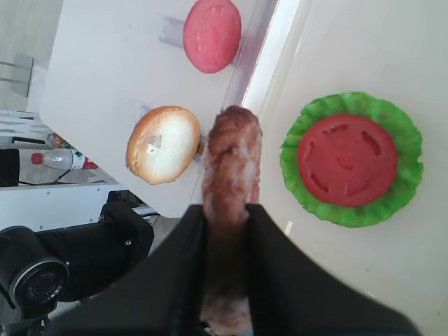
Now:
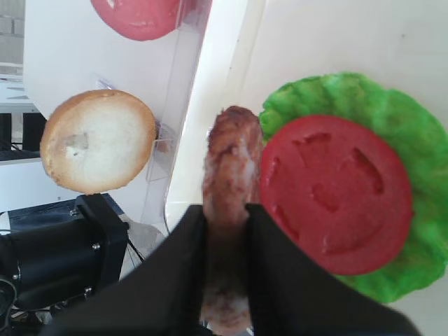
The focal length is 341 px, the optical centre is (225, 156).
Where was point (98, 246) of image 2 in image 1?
[129, 242]
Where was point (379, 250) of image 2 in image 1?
[380, 186]
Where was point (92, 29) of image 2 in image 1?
[133, 67]
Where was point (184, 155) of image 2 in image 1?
hidden
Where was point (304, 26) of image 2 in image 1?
[320, 68]
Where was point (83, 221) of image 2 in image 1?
[112, 224]
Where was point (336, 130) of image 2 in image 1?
[351, 122]
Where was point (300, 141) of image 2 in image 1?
[327, 131]
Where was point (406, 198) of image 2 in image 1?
[393, 155]
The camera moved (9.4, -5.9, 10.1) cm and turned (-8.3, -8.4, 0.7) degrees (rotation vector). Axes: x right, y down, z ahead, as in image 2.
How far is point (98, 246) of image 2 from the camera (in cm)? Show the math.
Same point in image 1: (129, 242)
Lens distortion: small
Without the rotation = (129, 242) rotated by (8.3, 8.4, -0.7) degrees = (184, 190)
Disparity in x = 184 − 98 = 86 px
Pixels from centre = 184 − 225 = -41 px
Depth = (focal length × move right − pixels from centre × move ahead) / disparity = (341 × 9.4 − (-41) × 10.1) / 86 = (3205.4 − (-414.1)) / 86 = 3619.5 / 86 = 42.1 cm
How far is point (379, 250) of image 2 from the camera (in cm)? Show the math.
Same point in image 1: (380, 186)
Lens distortion: small
Without the rotation = (380, 186) rotated by (8.3, 8.4, -0.7) degrees = (445, 134)
Disparity in y = 134 − 250 = -116 px
Pixels from centre = 134 − 156 = -22 px
Depth = (focal length × move down − pixels from centre × move ahead) / disparity = (341 × (-5.9) − (-22) × 10.1) / (-116) = (-2011.9 − (-222.2)) / (-116) = -1789.7 / (-116) = 15.4 cm
